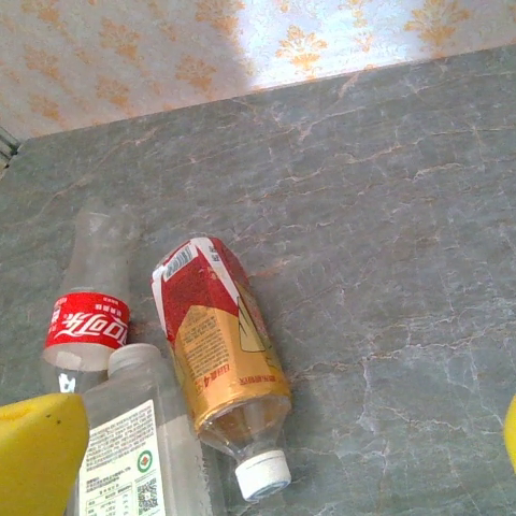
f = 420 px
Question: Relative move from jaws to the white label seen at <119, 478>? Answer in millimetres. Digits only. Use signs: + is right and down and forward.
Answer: -109, 166, 103

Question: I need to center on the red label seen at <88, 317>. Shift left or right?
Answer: left

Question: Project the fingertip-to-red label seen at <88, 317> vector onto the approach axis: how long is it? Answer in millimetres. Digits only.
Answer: 214

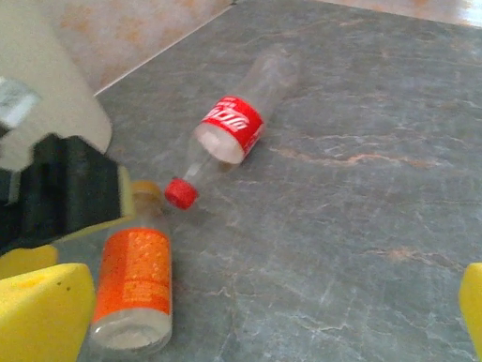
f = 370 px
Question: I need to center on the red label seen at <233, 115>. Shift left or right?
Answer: left

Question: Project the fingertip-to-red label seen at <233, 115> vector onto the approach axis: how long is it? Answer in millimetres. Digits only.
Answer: 294

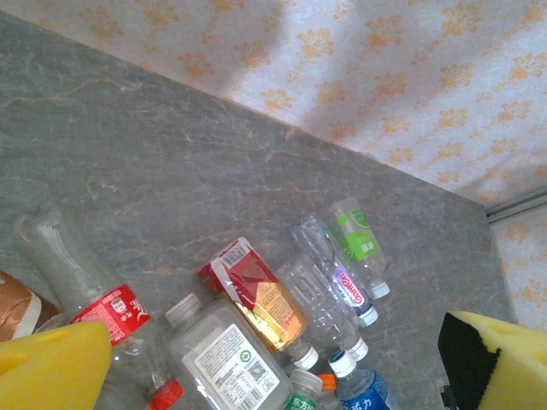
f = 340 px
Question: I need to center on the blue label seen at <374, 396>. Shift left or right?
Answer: right

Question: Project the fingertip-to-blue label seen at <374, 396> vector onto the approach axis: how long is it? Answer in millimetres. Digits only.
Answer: 198

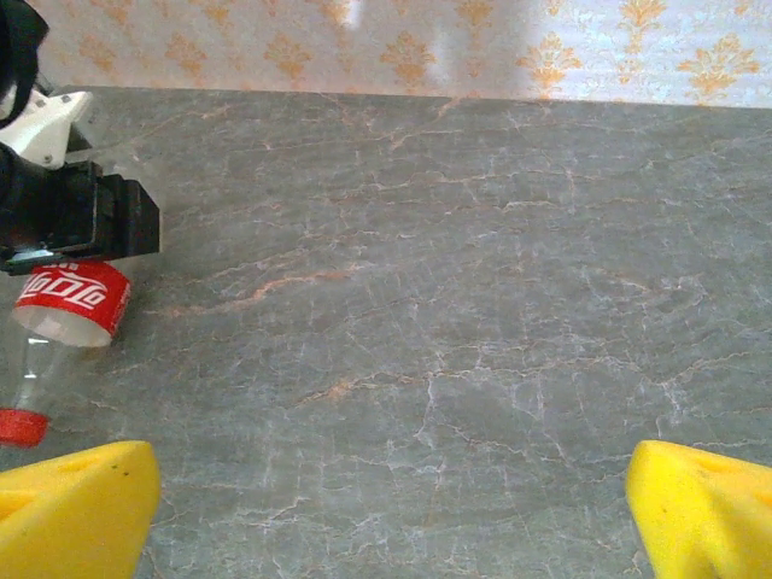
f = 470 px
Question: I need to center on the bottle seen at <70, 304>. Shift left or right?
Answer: left

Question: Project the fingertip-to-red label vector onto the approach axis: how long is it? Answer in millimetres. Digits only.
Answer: 239

